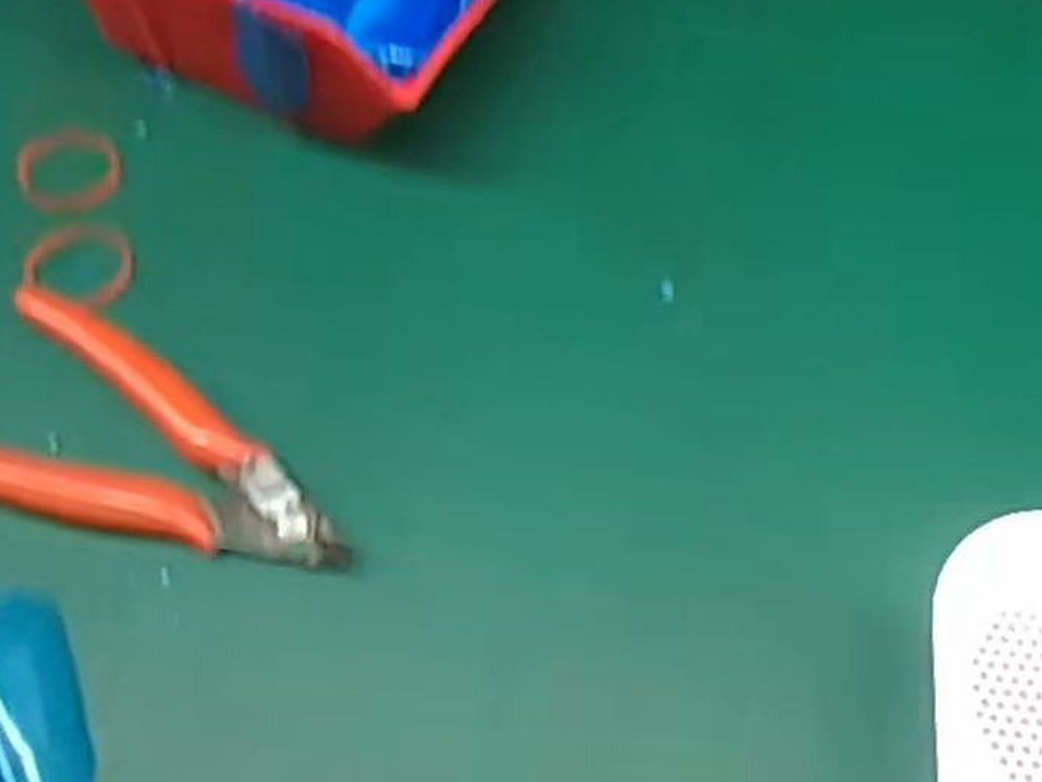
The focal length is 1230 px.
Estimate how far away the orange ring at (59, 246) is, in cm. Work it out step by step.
Edges: (21, 265), (135, 265)
Physical span ≈ 3.3 cm
Span in pixels = 135 - 21 = 114 px
Depth = focal length * physical span / span in pixels = 1230 * 3.3 / 114 = 35.6 cm
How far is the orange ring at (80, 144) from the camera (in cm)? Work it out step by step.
Edges: (13, 170), (124, 171)
Physical span ≈ 3.4 cm
Span in pixels = sqrt((124 - 13)^2 + (171 - 170)^2) = 111 px
Depth = focal length * physical span / span in pixels = 1230 * 3.4 / 111 = 37.7 cm
